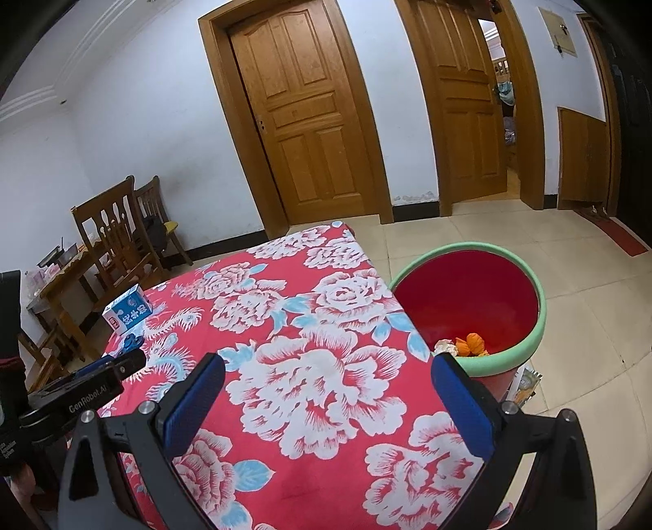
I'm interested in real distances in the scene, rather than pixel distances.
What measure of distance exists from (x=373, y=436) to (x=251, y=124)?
80.81 inches

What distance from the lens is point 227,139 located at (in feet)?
4.93

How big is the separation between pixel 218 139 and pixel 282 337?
1.82 meters

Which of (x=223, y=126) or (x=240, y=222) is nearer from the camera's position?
(x=223, y=126)

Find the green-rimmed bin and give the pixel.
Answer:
[542,310]

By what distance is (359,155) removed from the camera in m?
1.68

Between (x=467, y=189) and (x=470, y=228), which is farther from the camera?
(x=467, y=189)

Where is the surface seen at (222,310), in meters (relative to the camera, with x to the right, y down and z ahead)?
(-0.164, 0.043, 0.371)

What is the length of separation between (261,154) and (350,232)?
1.68 meters

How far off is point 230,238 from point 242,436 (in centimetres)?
205.4

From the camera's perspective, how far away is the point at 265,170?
5.986ft

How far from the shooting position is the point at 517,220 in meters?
1.38

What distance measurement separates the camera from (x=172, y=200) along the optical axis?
6.022ft

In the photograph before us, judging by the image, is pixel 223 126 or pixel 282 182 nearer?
pixel 223 126

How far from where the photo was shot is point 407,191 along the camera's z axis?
5.240 feet

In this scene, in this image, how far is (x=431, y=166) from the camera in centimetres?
145.5

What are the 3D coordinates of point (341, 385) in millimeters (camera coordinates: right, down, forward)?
(14, 93, 218)

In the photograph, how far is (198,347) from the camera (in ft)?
1.02
